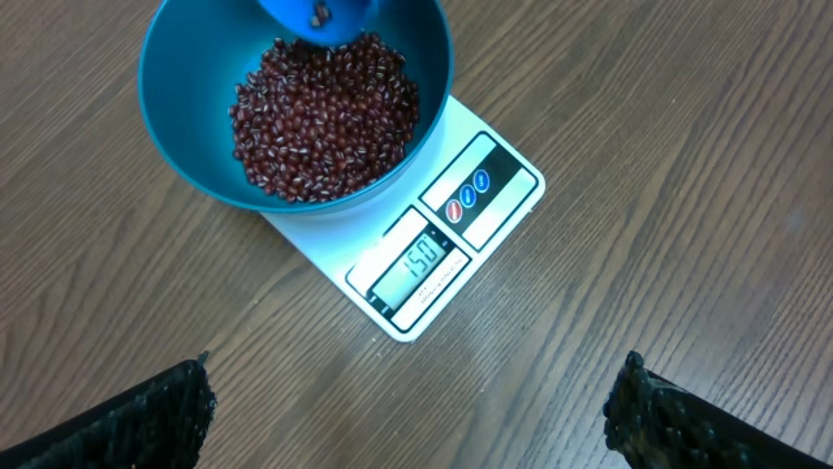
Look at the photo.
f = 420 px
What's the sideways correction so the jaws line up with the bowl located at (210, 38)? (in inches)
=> 5.1 in left, more or less.
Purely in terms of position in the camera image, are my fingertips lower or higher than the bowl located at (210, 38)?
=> The fingertips are lower in the camera image.
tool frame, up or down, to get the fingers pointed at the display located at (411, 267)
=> It's down.
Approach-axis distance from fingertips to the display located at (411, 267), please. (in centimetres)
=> Something like 17.3 cm.
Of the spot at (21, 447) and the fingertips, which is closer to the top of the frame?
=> The fingertips are nearer the top of the frame than the spot at (21, 447).
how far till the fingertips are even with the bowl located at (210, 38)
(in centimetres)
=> That'd be 21.5 cm.
